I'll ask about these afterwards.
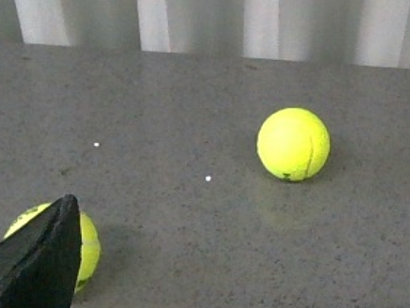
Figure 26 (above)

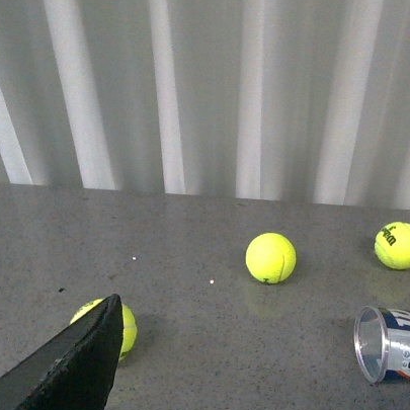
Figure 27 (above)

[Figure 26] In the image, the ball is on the right.
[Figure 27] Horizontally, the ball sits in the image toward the right.
